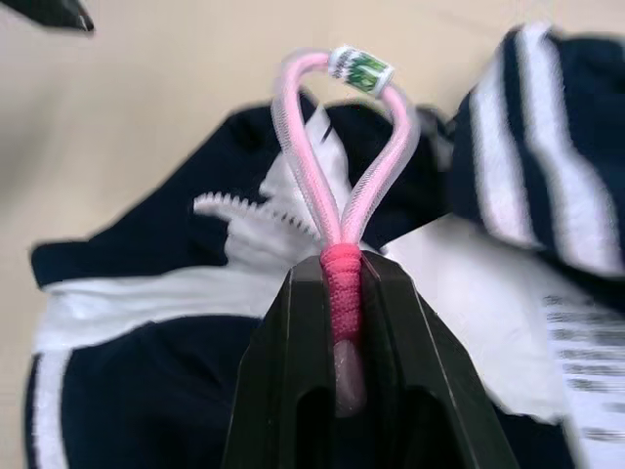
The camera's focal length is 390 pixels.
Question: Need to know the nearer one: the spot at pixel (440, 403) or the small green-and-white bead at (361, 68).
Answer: That's the spot at pixel (440, 403).

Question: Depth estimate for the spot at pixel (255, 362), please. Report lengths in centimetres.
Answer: That's 6.2 centimetres.

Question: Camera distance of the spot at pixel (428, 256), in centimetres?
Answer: It's roughly 14.6 centimetres from the lens.

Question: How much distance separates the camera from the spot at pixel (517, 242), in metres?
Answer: 0.135 metres or so.

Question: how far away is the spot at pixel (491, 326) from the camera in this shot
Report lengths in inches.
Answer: About 5.1 inches.

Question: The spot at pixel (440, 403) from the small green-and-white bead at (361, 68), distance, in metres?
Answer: Estimated: 0.089 metres.

